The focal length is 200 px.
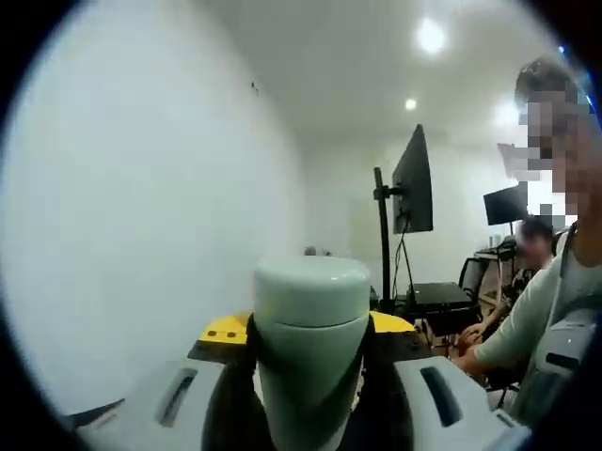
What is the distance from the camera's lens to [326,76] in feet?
4.338

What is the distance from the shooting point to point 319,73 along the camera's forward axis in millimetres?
1287

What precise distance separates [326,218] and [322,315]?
92.95 inches

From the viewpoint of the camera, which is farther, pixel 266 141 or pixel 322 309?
pixel 266 141

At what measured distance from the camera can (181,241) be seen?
584 millimetres

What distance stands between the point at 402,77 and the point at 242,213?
5.704 ft

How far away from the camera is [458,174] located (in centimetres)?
205.0

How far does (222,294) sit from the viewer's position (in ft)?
2.504

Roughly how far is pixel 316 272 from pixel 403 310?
78.8 cm

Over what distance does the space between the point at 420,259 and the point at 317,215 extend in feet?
4.687

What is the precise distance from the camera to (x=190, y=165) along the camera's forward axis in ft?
2.120

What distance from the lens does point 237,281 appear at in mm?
897

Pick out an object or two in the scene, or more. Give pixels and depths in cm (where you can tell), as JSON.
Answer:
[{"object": "black stand", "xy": [384, 237], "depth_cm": 84.5}, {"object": "seated person", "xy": [531, 254]}, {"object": "white wall", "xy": [141, 207], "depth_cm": 42.7}]

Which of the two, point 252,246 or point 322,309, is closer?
point 322,309

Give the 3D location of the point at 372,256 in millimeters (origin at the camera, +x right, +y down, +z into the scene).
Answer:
(814, 356, 2273)

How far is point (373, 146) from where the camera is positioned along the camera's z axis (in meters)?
2.303

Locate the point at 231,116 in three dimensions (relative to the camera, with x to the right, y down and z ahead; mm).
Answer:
(-412, -616, 941)

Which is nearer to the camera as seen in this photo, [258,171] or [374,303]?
[374,303]
